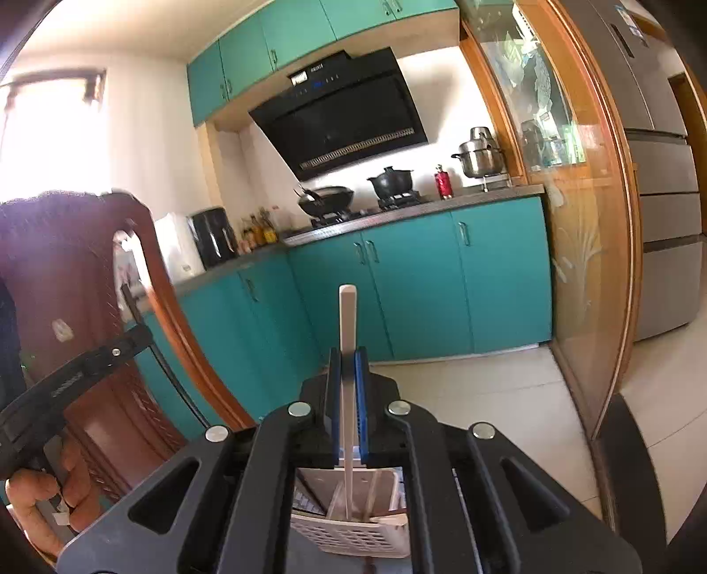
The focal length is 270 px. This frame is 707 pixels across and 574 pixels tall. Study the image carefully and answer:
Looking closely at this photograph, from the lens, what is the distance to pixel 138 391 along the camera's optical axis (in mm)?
257

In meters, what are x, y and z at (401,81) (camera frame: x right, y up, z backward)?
(0.270, 1.063, -1.102)

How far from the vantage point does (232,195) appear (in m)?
1.70

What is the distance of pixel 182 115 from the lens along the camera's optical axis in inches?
51.75

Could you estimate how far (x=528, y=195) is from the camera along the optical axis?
911mm

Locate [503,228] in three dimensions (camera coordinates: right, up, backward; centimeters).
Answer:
(64.3, 24.6, -99.8)

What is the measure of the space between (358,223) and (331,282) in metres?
0.33

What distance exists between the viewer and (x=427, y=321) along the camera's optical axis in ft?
4.14

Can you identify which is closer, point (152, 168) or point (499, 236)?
point (499, 236)

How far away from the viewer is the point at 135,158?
102.1cm

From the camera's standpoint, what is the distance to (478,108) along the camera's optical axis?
1.24m

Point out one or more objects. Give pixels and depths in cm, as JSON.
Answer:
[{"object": "pale wooden chopstick", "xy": [347, 318], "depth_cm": 11.7}]

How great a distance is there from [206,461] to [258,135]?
7.184ft

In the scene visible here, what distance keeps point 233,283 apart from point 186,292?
9.29 inches

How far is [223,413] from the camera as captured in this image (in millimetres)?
378

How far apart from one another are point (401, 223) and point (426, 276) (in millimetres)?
261

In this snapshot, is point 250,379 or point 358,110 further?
point 358,110

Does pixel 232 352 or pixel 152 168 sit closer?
pixel 232 352
